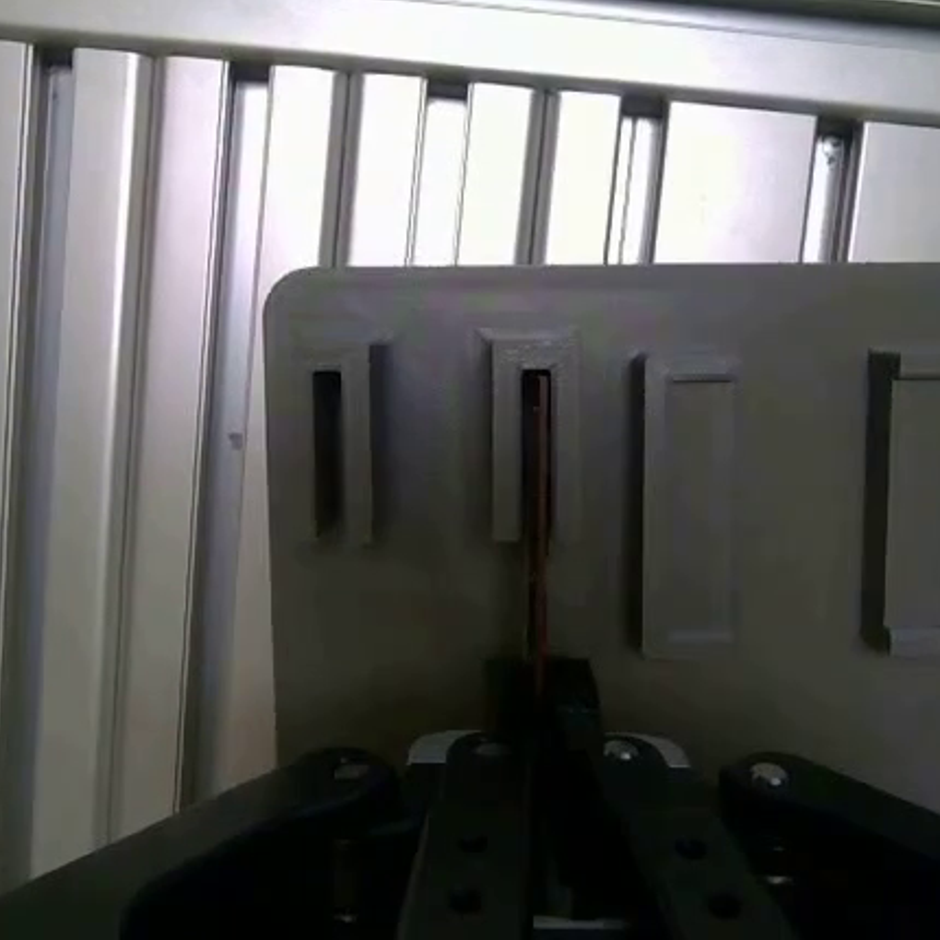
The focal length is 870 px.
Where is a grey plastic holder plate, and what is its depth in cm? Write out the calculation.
Location: (825, 556)
Endpoints: (714, 267), (714, 768)
Span in pixels = 768 - 267 = 501 px
Actual span ≈ 10.0 cm
Depth = focal length × actual span / span in pixels = 870 × 10.0 / 501 = 17.4 cm
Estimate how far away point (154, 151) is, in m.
0.174
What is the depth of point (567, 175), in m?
0.173
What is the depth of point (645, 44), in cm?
17.1
